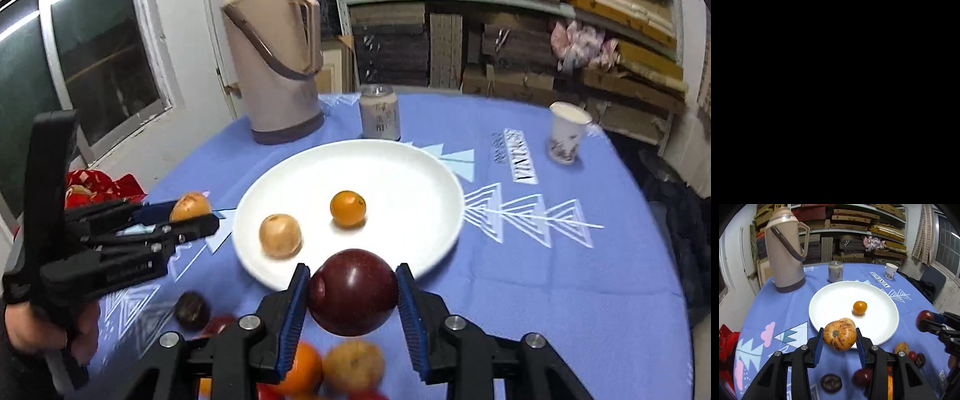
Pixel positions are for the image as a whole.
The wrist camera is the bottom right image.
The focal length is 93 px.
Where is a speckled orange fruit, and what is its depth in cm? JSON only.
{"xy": [839, 337], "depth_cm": 9.4}
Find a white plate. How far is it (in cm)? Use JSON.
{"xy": [833, 300], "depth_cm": 30.3}
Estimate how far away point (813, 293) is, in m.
0.34
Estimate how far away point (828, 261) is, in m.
1.26
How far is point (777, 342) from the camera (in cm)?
18.9
